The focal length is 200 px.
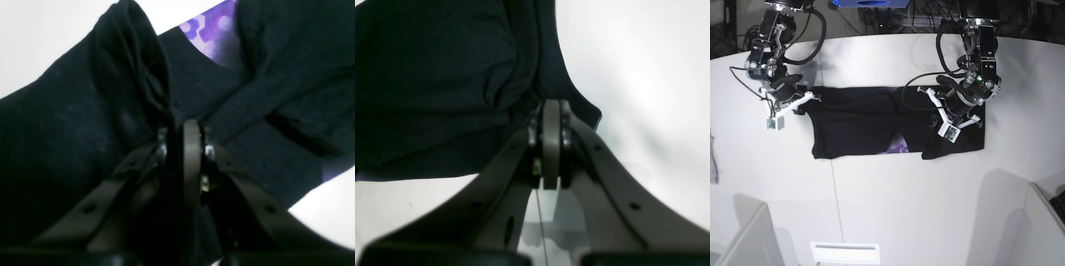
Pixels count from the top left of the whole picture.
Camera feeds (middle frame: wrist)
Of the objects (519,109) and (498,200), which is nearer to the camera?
(498,200)

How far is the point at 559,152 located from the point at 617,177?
34 mm

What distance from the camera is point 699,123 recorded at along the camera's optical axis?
5.53 inches

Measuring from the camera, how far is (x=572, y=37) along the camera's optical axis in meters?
0.167

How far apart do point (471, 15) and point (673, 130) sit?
0.200 meters

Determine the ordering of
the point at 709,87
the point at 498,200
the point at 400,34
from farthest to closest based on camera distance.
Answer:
the point at 400,34
the point at 709,87
the point at 498,200

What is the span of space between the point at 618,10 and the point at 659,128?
3.90 inches

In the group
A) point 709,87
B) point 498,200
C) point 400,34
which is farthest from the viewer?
point 400,34

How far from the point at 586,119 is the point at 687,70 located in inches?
3.30

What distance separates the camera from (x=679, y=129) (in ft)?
0.475

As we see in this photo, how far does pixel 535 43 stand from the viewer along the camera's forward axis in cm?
17.0

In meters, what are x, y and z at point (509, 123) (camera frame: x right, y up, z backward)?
(-0.020, 0.009, -0.186)

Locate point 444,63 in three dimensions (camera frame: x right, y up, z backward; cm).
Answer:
(-8.3, 6.6, -20.3)

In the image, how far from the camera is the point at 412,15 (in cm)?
21.2

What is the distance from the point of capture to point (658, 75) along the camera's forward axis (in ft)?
0.486

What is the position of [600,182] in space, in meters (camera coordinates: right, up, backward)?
(0.023, -0.016, -0.065)

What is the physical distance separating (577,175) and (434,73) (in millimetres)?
180

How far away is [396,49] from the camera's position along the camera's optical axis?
0.220 meters

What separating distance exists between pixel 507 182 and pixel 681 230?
5.1 cm

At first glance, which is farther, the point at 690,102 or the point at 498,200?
the point at 690,102

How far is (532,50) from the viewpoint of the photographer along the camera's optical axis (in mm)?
172

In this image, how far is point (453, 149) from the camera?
0.683 feet

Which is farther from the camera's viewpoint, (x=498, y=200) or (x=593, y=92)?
(x=593, y=92)
